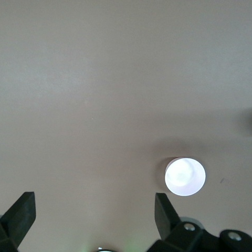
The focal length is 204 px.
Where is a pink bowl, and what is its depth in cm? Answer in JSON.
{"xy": [185, 175], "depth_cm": 63.8}
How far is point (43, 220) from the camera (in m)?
0.690
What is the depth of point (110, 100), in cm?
61.3
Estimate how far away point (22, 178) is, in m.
0.667
